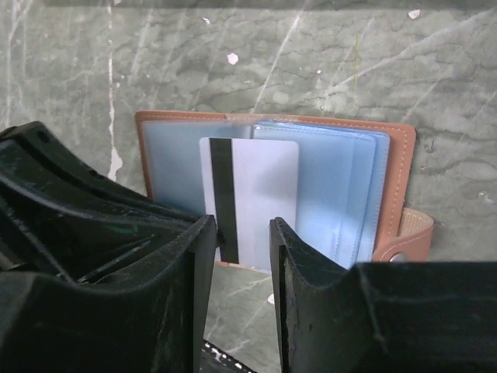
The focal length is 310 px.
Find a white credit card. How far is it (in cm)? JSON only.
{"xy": [249, 175], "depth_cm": 16.9}
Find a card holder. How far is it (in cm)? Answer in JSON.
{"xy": [337, 158], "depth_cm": 15.1}
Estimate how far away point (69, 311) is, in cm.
4.1
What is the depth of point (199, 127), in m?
0.170
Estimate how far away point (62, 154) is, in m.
0.167
